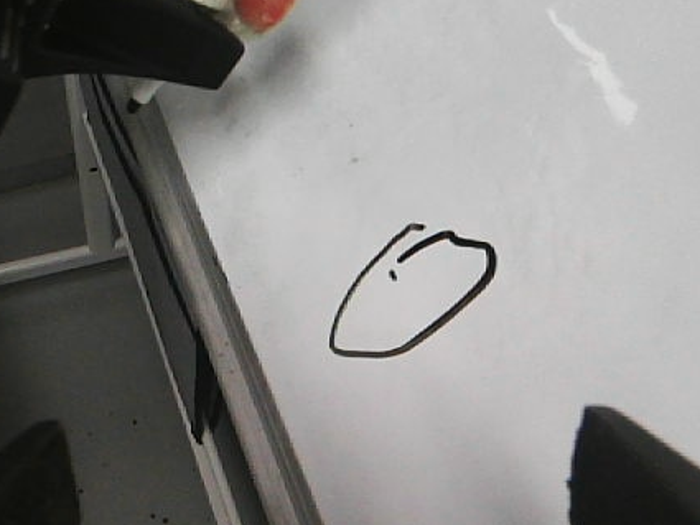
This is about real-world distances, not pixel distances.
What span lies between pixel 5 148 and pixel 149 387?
1.391 feet

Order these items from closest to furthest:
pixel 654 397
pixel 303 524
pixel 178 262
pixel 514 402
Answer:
1. pixel 654 397
2. pixel 514 402
3. pixel 303 524
4. pixel 178 262

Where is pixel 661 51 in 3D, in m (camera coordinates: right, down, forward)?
(0.088, -0.060, 0.233)

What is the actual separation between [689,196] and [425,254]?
0.08 meters

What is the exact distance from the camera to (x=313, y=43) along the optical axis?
0.32 meters

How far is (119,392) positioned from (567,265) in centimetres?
107.5

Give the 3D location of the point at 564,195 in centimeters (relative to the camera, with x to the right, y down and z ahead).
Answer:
(6.4, -2.0, 24.3)

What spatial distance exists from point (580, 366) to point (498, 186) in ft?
0.20

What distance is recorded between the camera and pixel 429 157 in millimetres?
275

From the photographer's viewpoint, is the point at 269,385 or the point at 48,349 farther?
the point at 48,349

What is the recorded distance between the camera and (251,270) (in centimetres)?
32.0

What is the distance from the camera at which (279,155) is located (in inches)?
12.57

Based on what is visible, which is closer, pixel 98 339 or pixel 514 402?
pixel 514 402

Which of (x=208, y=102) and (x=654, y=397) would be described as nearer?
(x=654, y=397)

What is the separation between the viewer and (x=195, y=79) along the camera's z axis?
0.908 ft

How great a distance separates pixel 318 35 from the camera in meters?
0.32

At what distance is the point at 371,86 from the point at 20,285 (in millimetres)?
1123

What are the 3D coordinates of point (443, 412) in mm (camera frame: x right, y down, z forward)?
(30, 47, 257)

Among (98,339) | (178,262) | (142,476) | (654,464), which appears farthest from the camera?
(98,339)

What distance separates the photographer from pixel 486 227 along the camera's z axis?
0.26 m

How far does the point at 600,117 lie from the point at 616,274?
47 mm

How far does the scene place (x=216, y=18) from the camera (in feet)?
0.88

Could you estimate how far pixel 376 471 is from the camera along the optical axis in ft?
0.88
